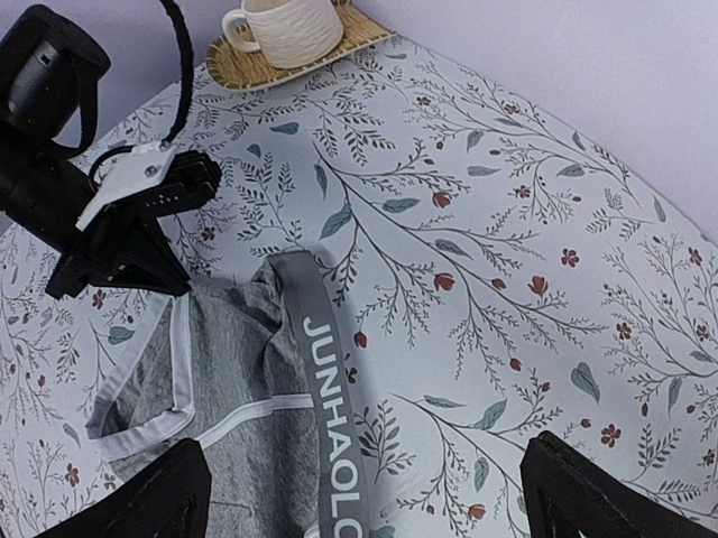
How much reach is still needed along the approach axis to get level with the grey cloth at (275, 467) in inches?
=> roughly 3.3 in
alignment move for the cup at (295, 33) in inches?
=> 2.7 in to the left / 6.4 in up
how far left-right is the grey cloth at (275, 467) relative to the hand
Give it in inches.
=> 2.3 in to the left
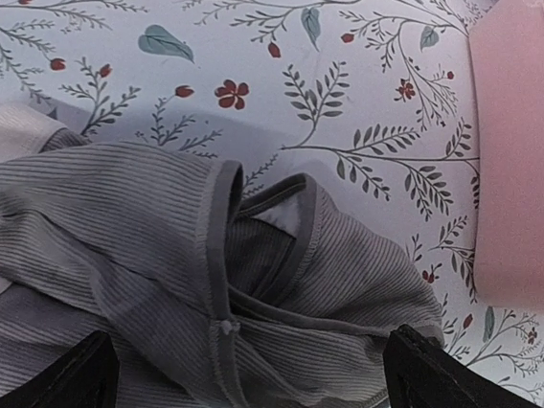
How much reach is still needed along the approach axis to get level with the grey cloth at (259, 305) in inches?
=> roughly 0.5 in
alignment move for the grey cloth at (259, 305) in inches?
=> 0.1 in to the right / 0.3 in up
